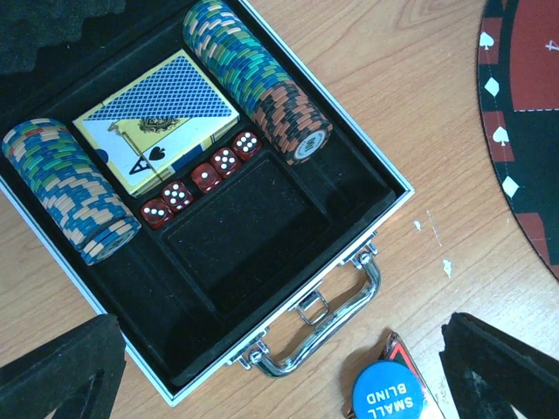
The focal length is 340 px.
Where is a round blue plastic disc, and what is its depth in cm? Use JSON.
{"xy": [387, 388], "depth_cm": 22.6}
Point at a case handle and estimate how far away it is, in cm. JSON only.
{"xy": [274, 368], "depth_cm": 22.2}
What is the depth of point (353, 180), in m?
0.25
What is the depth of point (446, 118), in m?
0.27
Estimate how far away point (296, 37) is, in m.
0.28
